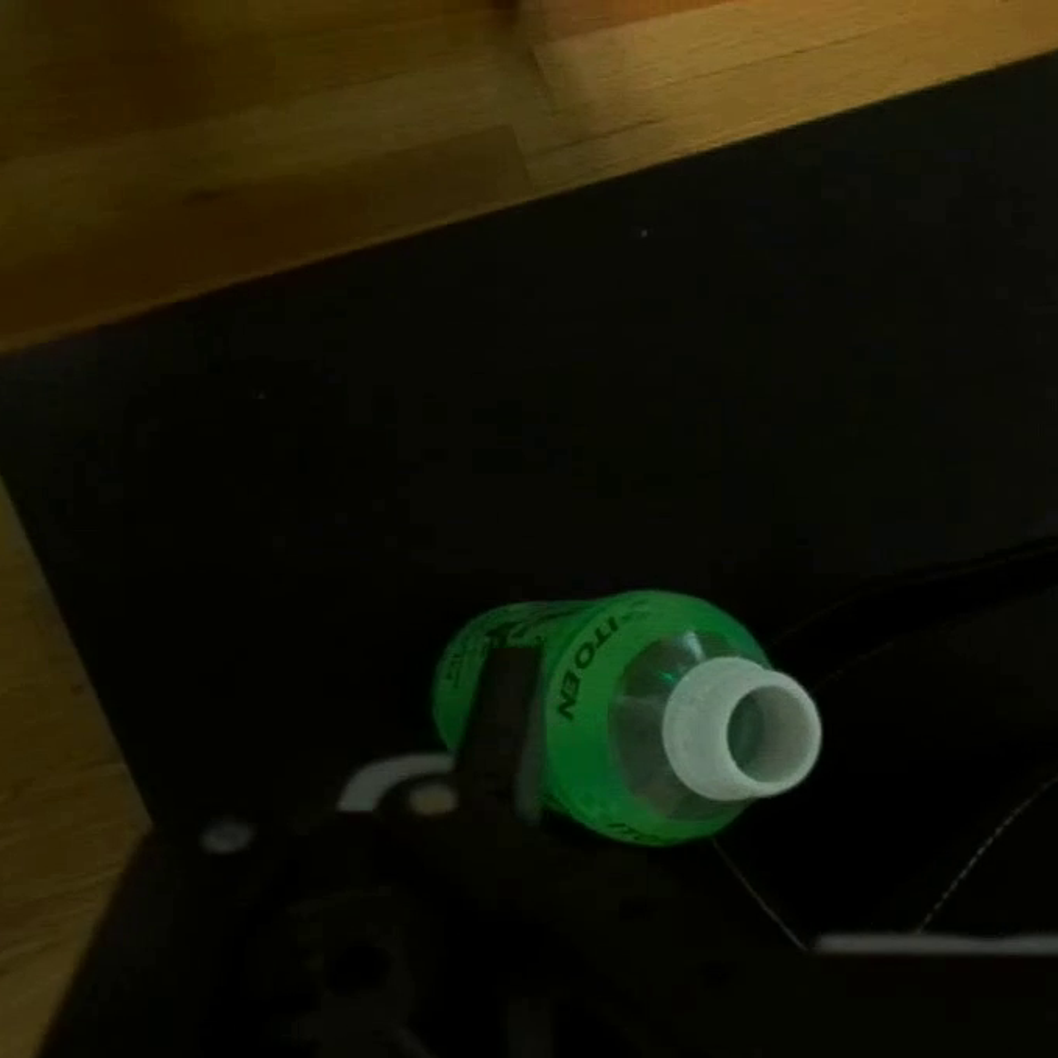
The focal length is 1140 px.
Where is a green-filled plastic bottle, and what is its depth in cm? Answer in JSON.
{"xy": [680, 726], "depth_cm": 24.7}
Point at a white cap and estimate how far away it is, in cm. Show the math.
Pixel: (722, 683)
Edge pixels: (665, 708), (816, 758)
Apparent size = sqrt((816 - 665)**2 + (758 - 708)**2) = 159 px
True size ~ 3.4 cm
Distance = focal length * true size / apparent size = 1140 * 3.4 / 159 = 24.4 cm
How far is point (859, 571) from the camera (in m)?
0.498
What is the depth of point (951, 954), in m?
0.097
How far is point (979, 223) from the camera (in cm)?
53.5
